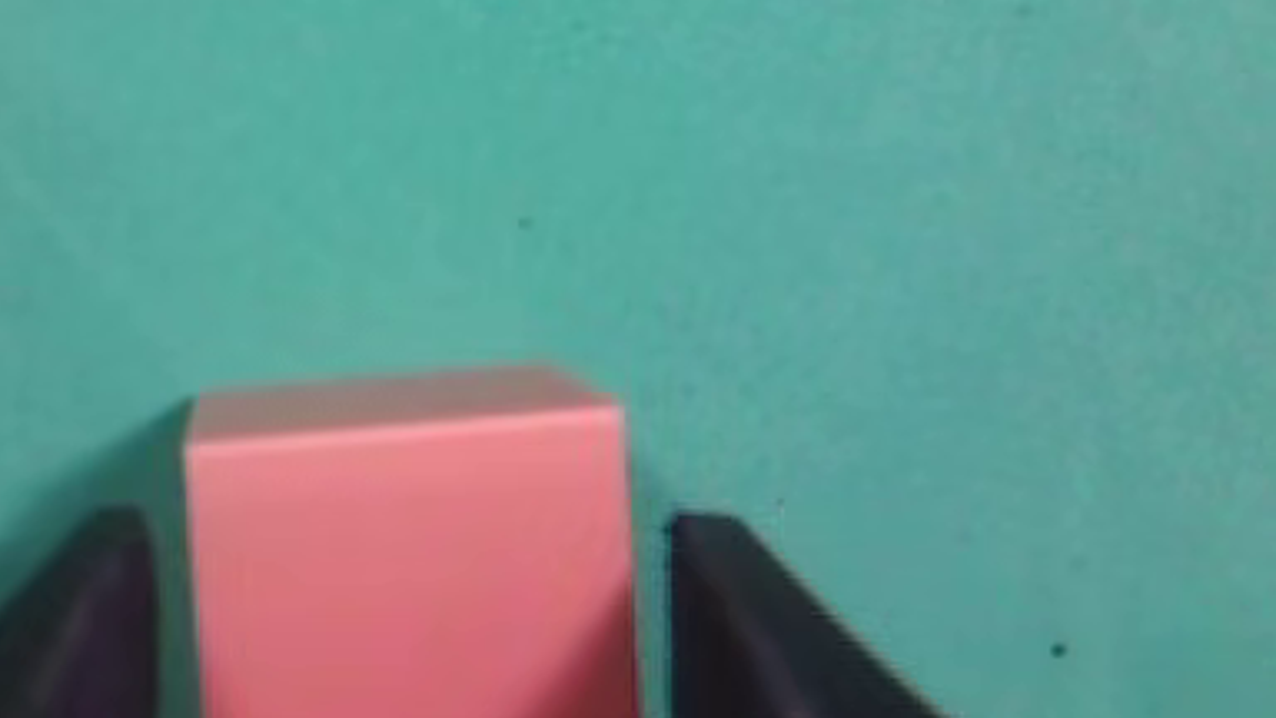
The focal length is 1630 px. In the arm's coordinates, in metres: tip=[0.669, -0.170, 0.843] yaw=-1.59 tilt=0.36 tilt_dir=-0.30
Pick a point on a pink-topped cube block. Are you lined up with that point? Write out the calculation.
Pink-topped cube block: pixel (413, 616)
Spot straight below the gripper: (403, 514)
Gap right in the picture ≈ 0.000 m
Gap up in the picture ≈ -0.005 m
Picture right, in the arm's axes = (cos(yaw), sin(yaw)) = (cos(-1.59), sin(-1.59)) = (-0.019, -1.000)
Picture up, in the arm's axes = (-sin(yaw), cos(yaw)) = (1.000, -0.019)
Move = gap right * picture right + gap up * picture up = 0.000 * (-0.019, -1.000) + (-0.005) * (1.000, -0.019) = (-0.005, 0.000) m
Goal = tip + move = (0.669, -0.170) + (-0.005, 0.000) = (0.664, -0.170) m
Distance to move = sqrt((-0.005)^2 + 0.000^2) = 0.005 m
Lined up (within 0.02 m)? 0.005 < 0.02, so yes
